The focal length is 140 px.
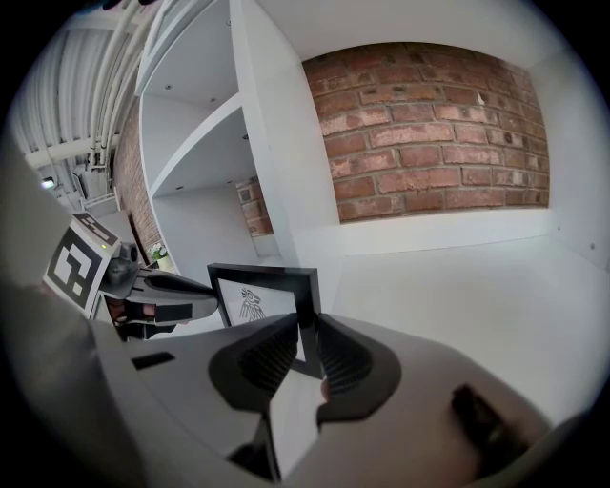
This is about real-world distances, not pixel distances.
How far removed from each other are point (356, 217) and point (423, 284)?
247mm

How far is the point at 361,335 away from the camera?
6.7cm

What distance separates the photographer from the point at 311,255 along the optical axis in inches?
5.56

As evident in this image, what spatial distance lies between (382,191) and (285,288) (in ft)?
1.169

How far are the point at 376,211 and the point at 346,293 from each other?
0.250 metres

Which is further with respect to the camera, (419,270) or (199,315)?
(419,270)

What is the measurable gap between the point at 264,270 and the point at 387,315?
165 millimetres

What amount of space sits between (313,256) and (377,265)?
7.61 inches

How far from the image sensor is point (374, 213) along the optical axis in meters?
0.370

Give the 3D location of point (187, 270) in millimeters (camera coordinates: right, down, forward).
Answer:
(-245, 55, 239)

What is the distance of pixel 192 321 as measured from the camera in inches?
8.63

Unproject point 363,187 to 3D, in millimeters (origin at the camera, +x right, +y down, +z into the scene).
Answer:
(146, -148, 355)

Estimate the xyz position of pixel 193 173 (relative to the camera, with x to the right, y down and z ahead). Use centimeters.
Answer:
(-17.6, -10.5, 17.3)

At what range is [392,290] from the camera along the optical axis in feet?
0.670

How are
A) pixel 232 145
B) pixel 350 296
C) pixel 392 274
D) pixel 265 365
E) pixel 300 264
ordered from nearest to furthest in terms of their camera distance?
pixel 265 365 → pixel 300 264 → pixel 232 145 → pixel 350 296 → pixel 392 274

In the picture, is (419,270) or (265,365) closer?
(265,365)

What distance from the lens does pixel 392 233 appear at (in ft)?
0.972

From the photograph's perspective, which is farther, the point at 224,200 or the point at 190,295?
the point at 224,200

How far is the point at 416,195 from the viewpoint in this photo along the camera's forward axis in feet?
1.039

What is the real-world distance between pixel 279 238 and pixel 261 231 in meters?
0.430

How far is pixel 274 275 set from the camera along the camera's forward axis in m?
0.119

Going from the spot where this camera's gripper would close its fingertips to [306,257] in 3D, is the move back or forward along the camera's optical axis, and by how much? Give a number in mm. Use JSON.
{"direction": "forward", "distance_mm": 23}

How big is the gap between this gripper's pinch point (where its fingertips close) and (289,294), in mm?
17

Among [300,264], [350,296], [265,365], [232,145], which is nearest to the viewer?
[265,365]

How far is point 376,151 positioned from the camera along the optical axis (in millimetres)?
309

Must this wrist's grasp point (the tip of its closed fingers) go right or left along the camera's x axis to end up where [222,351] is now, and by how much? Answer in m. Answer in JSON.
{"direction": "left", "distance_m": 0.030}

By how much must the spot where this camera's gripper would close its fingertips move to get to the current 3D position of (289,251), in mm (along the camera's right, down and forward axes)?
(-8, -46, 7)
